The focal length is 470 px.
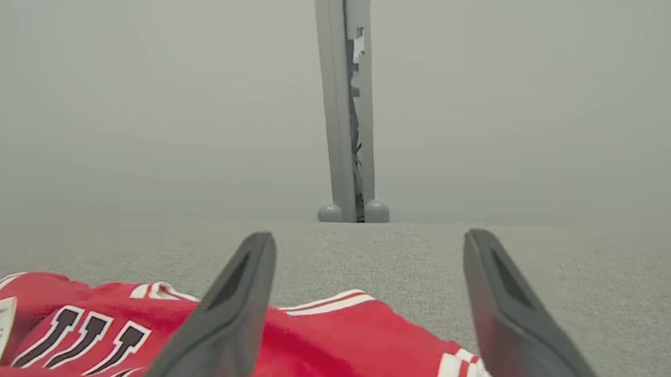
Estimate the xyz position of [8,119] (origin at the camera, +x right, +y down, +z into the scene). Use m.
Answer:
(-0.520, -0.109, 0.773)

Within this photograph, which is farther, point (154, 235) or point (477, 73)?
point (477, 73)

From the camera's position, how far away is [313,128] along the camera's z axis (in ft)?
2.33

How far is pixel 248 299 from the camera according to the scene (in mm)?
85

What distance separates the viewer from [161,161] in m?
0.77

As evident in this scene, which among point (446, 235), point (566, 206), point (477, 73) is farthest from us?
point (566, 206)

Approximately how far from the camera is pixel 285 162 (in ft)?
2.43

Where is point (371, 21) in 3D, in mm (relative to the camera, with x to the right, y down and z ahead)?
(48, -226, 643)

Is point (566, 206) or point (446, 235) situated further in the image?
point (566, 206)

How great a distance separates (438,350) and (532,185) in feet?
1.85

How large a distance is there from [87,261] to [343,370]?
0.29 m

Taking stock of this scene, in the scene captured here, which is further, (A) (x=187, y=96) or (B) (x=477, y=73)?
(A) (x=187, y=96)

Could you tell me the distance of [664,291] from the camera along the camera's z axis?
0.32 meters

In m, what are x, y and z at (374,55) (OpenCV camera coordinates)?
(0.053, -0.185, 0.661)

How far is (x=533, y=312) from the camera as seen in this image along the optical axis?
7.9cm

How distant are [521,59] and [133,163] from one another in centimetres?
60.7

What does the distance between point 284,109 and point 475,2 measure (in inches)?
11.81

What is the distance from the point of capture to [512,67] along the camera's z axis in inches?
25.04

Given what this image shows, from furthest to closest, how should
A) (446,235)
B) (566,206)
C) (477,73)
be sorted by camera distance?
1. (566,206)
2. (477,73)
3. (446,235)

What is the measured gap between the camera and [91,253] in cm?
40.8

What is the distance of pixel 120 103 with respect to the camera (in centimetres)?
73.4

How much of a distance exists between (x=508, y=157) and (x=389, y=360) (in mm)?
561
